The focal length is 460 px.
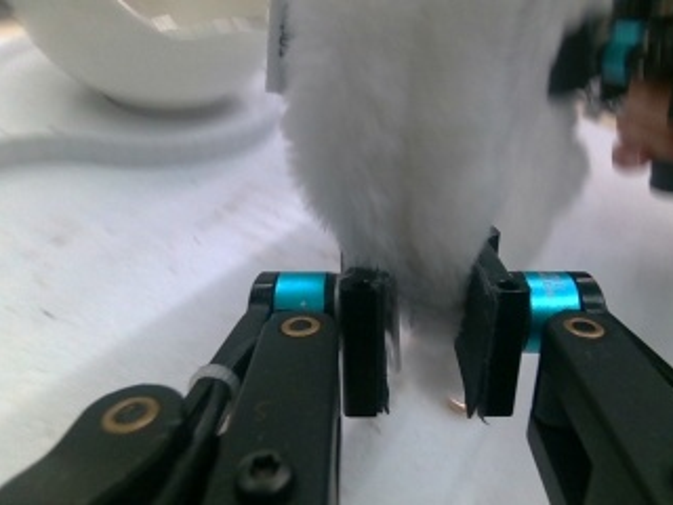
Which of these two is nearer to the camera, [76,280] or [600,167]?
[76,280]

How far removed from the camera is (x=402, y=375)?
0.588ft

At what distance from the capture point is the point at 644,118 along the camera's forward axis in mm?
193

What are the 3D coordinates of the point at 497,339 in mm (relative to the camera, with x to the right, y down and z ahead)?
(29, 16, 81)

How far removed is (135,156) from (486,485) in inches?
8.92

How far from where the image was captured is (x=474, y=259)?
0.302 ft

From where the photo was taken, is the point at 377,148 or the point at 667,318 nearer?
the point at 377,148

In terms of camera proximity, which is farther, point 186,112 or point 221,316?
point 186,112

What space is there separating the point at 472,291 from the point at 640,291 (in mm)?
215

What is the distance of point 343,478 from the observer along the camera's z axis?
0.478 feet

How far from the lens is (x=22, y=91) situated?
10.43 inches

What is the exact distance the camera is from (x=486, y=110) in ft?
0.27

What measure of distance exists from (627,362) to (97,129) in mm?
262

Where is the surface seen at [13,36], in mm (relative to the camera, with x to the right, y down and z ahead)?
(-213, -143, 320)

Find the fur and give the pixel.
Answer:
[423, 127]

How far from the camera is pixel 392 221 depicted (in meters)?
0.09

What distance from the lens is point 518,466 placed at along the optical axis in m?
0.16

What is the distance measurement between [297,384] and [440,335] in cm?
4.7
